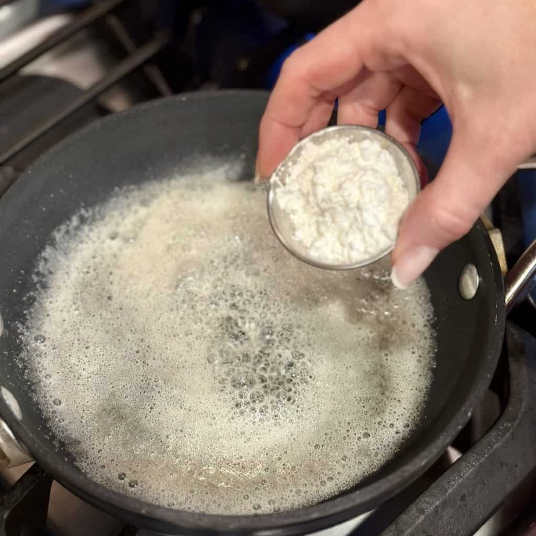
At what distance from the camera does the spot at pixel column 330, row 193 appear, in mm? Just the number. 328
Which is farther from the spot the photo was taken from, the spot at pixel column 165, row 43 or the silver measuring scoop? spot at pixel column 165, row 43
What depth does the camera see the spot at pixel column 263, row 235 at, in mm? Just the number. 403
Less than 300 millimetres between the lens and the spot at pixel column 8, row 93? No.
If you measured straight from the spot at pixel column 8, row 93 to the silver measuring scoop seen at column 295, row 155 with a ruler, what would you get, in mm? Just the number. 184
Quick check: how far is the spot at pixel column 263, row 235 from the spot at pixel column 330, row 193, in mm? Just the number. 80
